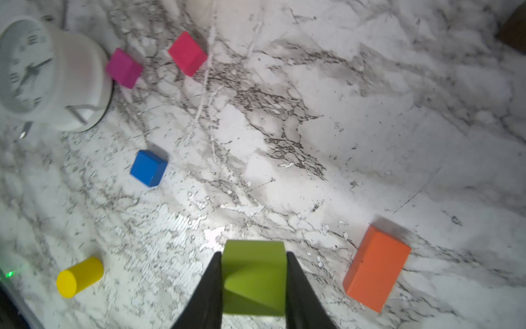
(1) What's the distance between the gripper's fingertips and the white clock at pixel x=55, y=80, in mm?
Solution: Approximately 250mm.
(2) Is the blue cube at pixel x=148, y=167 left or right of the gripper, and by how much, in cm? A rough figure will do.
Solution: That's 12cm to the left.
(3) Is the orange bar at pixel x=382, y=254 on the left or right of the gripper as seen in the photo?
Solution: Right, as far as I can tell.
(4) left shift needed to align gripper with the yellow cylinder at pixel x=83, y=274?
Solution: Yes.
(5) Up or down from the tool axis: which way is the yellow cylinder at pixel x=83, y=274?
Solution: The gripper should go down.
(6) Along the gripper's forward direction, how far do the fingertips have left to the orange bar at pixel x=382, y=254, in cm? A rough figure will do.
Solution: Close to 4cm.
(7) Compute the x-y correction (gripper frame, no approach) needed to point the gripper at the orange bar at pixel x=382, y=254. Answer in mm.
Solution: Move 109mm to the right and 50mm down.
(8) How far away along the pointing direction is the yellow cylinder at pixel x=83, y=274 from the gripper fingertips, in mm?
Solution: Approx. 74mm.
